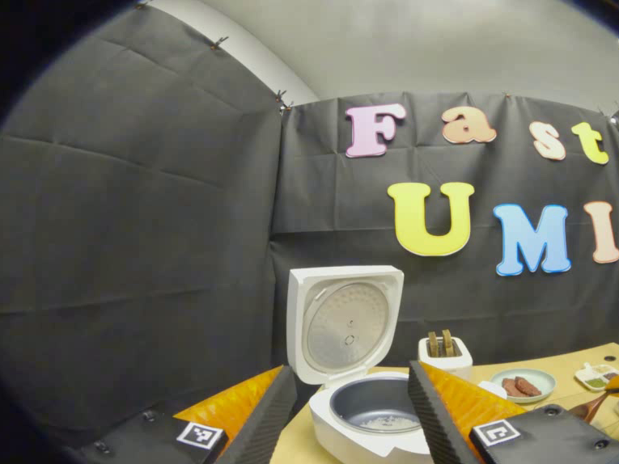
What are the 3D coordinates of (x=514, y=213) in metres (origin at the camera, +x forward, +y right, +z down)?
(0.818, 0.830, -0.114)

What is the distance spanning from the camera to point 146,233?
0.675 meters

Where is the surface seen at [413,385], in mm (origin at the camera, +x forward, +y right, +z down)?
(115, 57, 101)

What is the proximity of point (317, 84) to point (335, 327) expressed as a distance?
332.3 centimetres

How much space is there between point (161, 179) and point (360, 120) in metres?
0.991

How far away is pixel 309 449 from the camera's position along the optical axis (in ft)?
1.254

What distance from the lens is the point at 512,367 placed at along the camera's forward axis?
598mm

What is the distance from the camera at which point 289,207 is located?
4.068ft

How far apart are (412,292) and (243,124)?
113.1 centimetres

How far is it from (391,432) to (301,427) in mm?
334

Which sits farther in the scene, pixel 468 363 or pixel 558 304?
pixel 558 304

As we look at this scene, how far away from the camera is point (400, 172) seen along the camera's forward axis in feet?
3.497

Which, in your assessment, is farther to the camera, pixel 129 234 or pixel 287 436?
pixel 129 234

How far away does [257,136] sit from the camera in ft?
3.950

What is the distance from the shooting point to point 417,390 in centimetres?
10.6

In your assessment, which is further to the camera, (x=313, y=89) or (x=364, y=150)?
(x=313, y=89)

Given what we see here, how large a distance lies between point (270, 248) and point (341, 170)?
540mm

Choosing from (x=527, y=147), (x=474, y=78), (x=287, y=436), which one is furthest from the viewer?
(x=474, y=78)

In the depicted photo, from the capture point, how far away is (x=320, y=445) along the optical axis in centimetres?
39.0

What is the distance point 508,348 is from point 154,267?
1.362m

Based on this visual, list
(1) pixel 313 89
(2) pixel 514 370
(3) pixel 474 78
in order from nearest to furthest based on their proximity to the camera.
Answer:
(2) pixel 514 370
(3) pixel 474 78
(1) pixel 313 89

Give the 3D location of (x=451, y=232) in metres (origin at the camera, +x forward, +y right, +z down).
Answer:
(0.915, 0.558, -0.008)

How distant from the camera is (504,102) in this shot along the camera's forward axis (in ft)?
2.971
